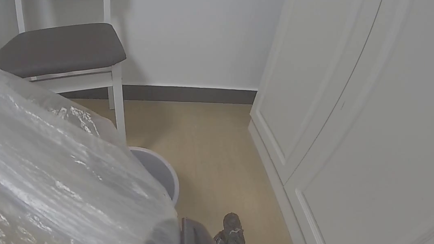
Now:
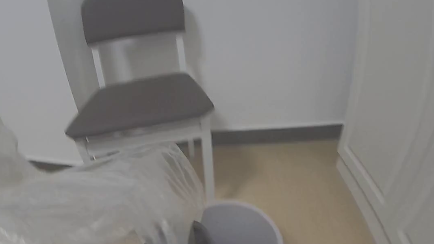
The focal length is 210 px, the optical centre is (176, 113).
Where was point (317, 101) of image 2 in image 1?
[236, 67]
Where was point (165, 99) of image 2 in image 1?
[80, 46]
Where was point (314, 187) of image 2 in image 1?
[224, 144]
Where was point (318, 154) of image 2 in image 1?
[232, 116]
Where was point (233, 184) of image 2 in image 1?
[149, 136]
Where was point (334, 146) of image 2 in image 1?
[247, 109]
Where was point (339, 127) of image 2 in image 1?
[253, 94]
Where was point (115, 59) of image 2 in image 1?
[38, 4]
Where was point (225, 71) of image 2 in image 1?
[150, 27]
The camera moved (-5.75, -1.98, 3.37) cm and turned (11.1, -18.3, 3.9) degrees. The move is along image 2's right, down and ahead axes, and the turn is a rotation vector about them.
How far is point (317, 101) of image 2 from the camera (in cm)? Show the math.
Match in image 1: (236, 67)
Lens distortion: too large to triangulate
Depth by eye ≈ 90.0 cm
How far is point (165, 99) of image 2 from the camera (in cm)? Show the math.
Match in image 1: (80, 46)
Lens distortion: too large to triangulate
Depth by eye ≈ 58.5 cm
